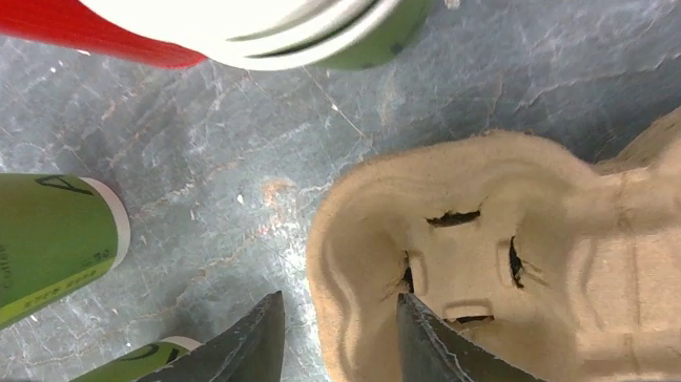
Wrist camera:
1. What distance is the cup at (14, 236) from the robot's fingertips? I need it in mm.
153 mm
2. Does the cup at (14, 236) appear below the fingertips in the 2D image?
no
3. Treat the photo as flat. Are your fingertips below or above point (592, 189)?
below
